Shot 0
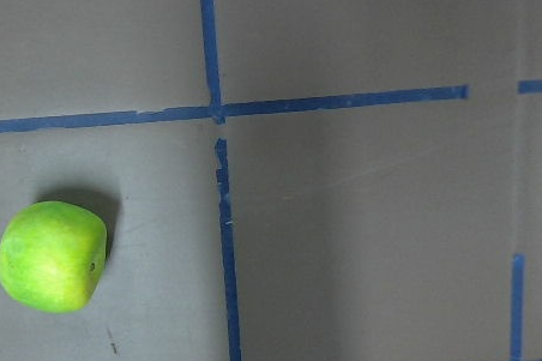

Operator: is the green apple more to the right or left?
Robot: left
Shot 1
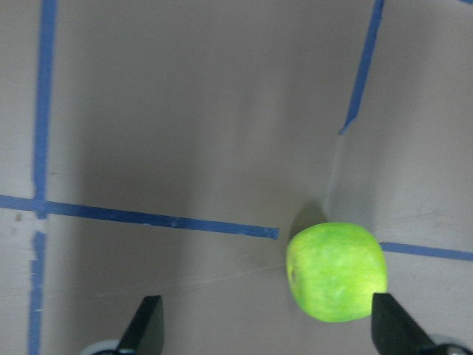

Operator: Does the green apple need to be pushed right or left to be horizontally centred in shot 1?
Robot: left
